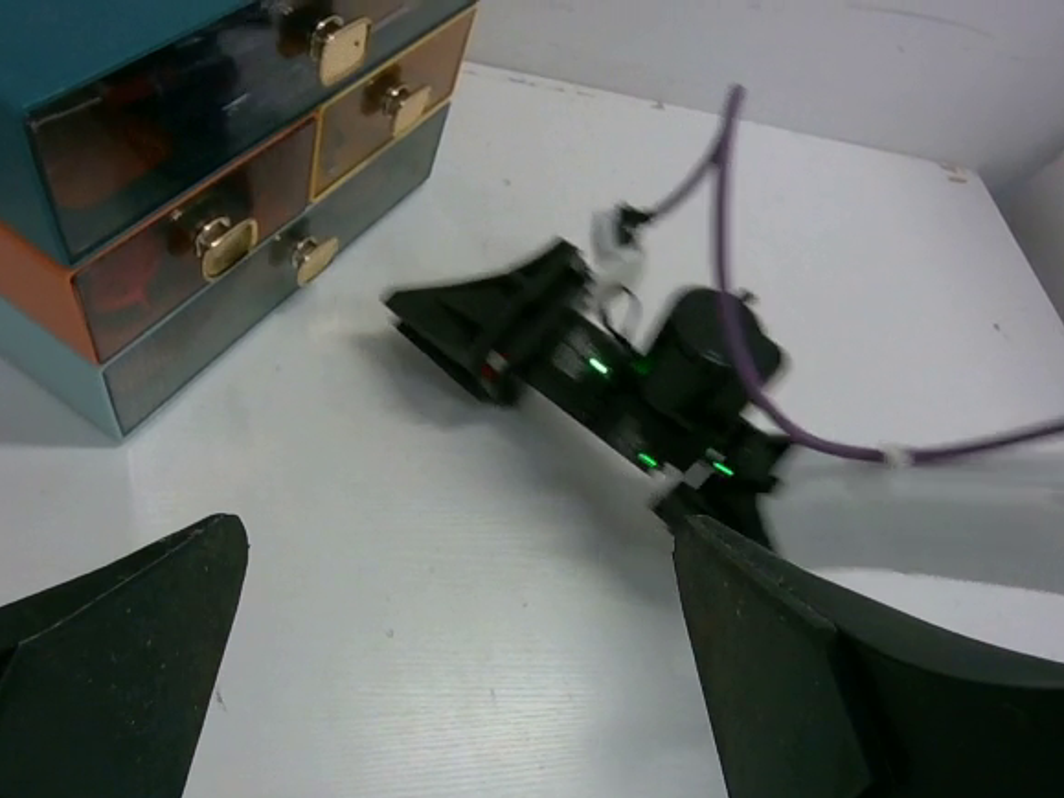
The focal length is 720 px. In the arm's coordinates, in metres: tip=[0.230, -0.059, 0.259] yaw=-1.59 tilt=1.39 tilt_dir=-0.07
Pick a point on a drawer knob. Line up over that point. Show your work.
Drawer knob: at (337, 45)
Spot straight below the gripper: (340, 722)
Offset right in the picture ≈ -0.045 m
Offset up in the picture ≈ 0.269 m
Picture right, in the arm's axes = (cos(yaw), sin(yaw)) = (cos(-1.59), sin(-1.59)) = (-0.019, -1.000)
Picture up, in the arm's axes = (-sin(yaw), cos(yaw)) = (1.000, -0.019)
Move = offset right × picture right + offset up × picture up = -0.045 × (-0.019, -1.000) + 0.269 × (1.000, -0.019) = (0.270, 0.040) m
Target = tip + move = (0.230, -0.059) + (0.270, 0.040) = (0.500, -0.019) m
Distance to move = √(0.270² + 0.040²) = 0.273 m
Lined up before moving (within 0.02 m)? 0.273 ≥ 0.02, so no
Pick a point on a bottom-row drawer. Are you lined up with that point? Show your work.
Bottom-row drawer: at (116, 394)
Spot straight below the gripper: (340, 722)
Offset right in the picture ≈ -0.138 m
Offset up in the picture ≈ 0.153 m
Picture right, in the arm's axes = (cos(yaw), sin(yaw)) = (cos(-1.59), sin(-1.59)) = (-0.019, -1.000)
Picture up, in the arm's axes = (-sin(yaw), cos(yaw)) = (1.000, -0.019)
Move = offset right × picture right + offset up × picture up = -0.138 × (-0.019, -1.000) + 0.153 × (1.000, -0.019) = (0.156, 0.135) m
Target = tip + move = (0.230, -0.059) + (0.156, 0.135) = (0.386, 0.076) m
Distance to move = √(0.156² + 0.135²) = 0.206 m
Lined up (within 0.02 m)? 0.206 ≥ 0.02, so no
